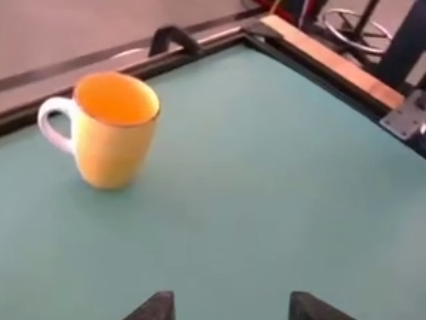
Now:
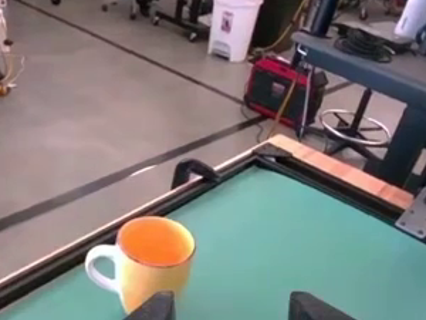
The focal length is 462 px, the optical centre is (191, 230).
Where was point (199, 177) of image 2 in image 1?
[179, 47]
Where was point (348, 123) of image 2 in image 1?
[352, 25]
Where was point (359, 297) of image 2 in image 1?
[329, 190]
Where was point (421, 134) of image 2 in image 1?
[425, 33]
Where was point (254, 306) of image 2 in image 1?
[219, 186]
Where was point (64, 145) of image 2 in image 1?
[45, 14]
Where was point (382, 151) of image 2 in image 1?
[381, 56]
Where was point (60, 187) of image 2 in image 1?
[37, 60]
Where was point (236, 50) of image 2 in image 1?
out of view
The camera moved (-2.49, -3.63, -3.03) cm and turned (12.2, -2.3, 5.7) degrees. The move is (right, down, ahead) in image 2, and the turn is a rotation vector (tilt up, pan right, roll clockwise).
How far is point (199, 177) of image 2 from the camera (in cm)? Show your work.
In image 1: (179, 47)
Lens distortion: small
Without the rotation = (179, 47) rotated by (-12.2, 2.3, -5.7) degrees = (185, 154)
Shift in y = 154 − 177 = -23 px
Pixels from centre = 154 − 230 = -76 px
Depth = (focal length × move down − pixels from centre × move ahead) ÷ shift = (462 × (-3.63) − (-76) × (-3.03)) ÷ (-23) = (-1677.06 − 230.28) ÷ (-23) = -1907.34 ÷ (-23) = 82.9 cm
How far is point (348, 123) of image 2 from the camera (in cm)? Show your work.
In image 1: (352, 25)
Lens distortion: small
Without the rotation = (352, 25) rotated by (-12.2, 2.3, -5.7) degrees = (346, 117)
Shift in y = 117 − 123 = -6 px, too small to triangulate
Estimated depth ≈ 303.6 cm
